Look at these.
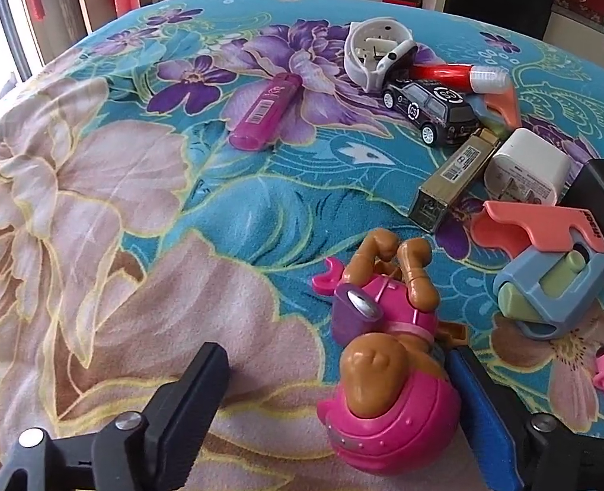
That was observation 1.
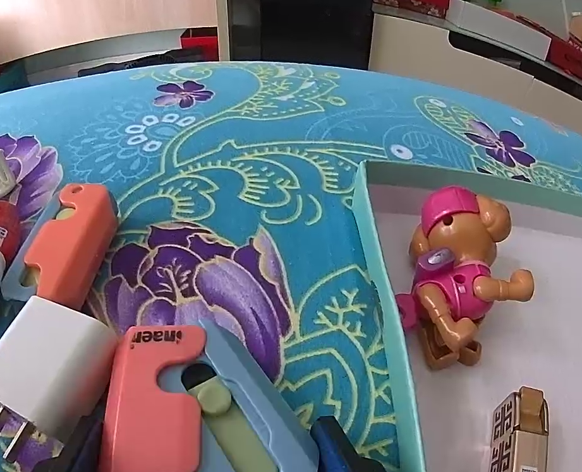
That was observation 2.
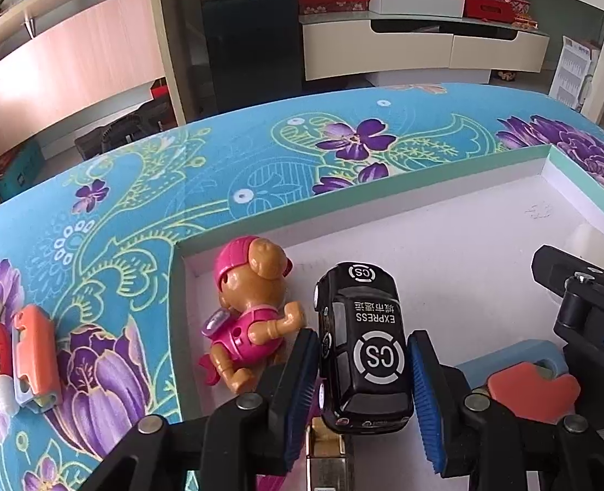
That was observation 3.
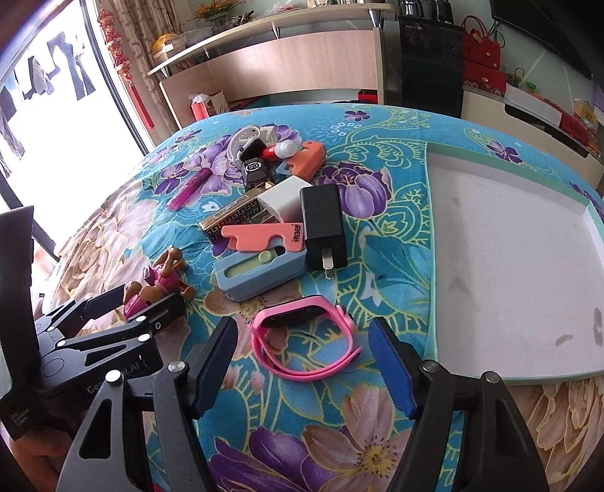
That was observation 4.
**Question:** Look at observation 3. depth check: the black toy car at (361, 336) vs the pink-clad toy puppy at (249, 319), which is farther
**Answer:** the pink-clad toy puppy

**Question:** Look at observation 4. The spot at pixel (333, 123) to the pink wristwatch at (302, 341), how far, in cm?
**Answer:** 31.0 cm

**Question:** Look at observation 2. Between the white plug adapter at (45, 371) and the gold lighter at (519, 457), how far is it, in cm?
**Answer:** 15.6 cm

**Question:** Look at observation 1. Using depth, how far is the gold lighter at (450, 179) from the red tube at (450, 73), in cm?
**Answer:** 10.7 cm

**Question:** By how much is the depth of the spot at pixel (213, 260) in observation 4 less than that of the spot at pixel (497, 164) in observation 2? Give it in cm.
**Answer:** 6.5 cm

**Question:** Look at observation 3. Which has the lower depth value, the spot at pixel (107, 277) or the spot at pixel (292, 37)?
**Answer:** the spot at pixel (107, 277)

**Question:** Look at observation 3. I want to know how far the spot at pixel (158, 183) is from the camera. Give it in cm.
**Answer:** 26.0 cm

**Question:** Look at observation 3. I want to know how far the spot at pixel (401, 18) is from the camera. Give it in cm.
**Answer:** 103.9 cm

